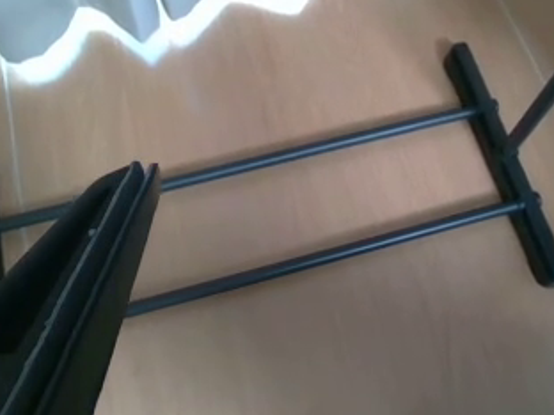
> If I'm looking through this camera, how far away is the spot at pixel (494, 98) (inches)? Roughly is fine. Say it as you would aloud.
thirty-four inches
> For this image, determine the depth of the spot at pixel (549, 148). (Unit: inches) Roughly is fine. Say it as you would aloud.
thirty-four inches
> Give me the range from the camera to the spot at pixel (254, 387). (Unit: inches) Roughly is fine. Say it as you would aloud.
thirty inches
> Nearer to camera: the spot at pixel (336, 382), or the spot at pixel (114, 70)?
the spot at pixel (336, 382)
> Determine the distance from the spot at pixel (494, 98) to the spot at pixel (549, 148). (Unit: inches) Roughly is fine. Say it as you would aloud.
five inches
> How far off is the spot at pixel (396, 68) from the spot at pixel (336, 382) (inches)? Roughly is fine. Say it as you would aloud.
twenty inches
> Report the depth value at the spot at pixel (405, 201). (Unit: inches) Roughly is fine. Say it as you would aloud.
thirty-three inches
